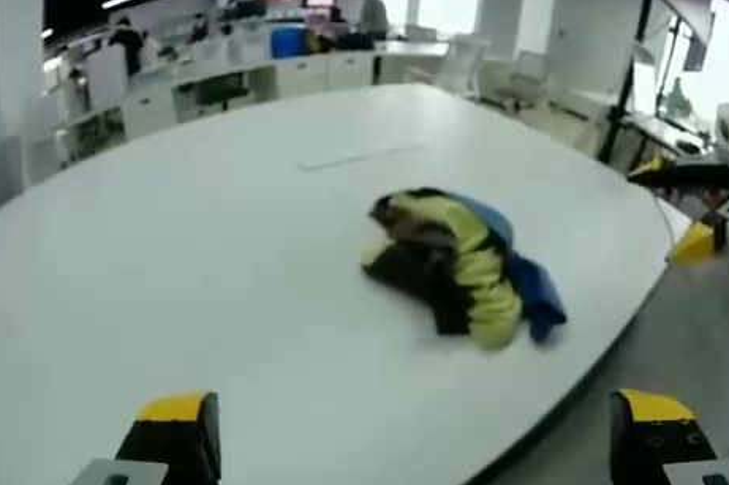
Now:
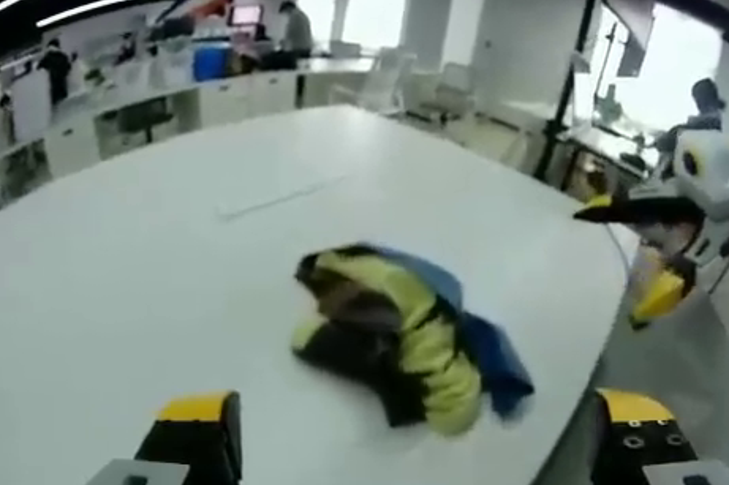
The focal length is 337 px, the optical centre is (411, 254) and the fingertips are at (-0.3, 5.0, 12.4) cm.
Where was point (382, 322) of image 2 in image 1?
[441, 241]
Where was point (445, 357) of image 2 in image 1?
[492, 278]
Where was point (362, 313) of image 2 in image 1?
[425, 235]
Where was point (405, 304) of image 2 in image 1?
[462, 233]
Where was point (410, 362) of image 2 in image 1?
[461, 277]
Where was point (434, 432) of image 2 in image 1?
[475, 343]
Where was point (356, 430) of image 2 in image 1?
[408, 337]
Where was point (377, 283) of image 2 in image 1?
[439, 216]
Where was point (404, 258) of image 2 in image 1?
[464, 200]
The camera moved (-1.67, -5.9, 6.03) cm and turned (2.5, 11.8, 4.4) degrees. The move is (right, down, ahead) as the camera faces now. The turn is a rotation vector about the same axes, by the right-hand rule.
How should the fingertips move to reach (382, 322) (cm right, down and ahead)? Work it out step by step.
Same point in image 1: (441, 241)
Lens distortion: small
Without the rotation = (441, 241) rotated by (-2.5, -11.8, -4.4) degrees = (371, 256)
Disparity in y = 256 - 322 = -66 px
Pixels from centre = 256 - 254 = 2 px
Depth = (focal length * move down - pixels from centre * move ahead) / disparity = (337 * (-5.9) - 2 * 6.03) / (-66) = (-1988.3 - 12.06) / (-66) = -2000.36 / (-66) = 30.3 cm
Right of the camera = (x - centre x) * depth / focal length = (382 - 411) * 30.3 / 337 = -2.6 cm
Down from the camera = (y - centre y) * depth / focal length = (322 - 254) * 30.3 / 337 = 6.1 cm
From the fingertips = (right, down, depth) - fingertips = (-2.6, 6.1, 30.3) - (-0.3, 5.0, 12.4) = (-2.3, 1.1, 17.9) cm
Between the fingers? no
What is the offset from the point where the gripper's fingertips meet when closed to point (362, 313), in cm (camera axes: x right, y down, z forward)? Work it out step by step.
Same point in image 1: (425, 235)
Lens distortion: small
Without the rotation = (425, 235) rotated by (-2.5, -11.8, -4.4) degrees = (354, 251)
Disparity in y = 251 - 313 = -62 px
Pixels from centre = 251 - 254 = -3 px
Depth = (focal length * move down - pixels from centre * move ahead) / disparity = (337 * (-5.9) - (-3) * 6.03) / (-62) = (-1988.3 - (-18.09)) / (-62) = -1970.21 / (-62) = 31.8 cm
Right of the camera ~ -4.7 cm
Down from the camera ~ 5.7 cm
From the fingertips = (right, down, depth) - fingertips = (-4.7, 5.7, 31.8) - (-0.3, 5.0, 12.4) = (-4.4, 0.7, 19.4) cm
Between the fingers? no
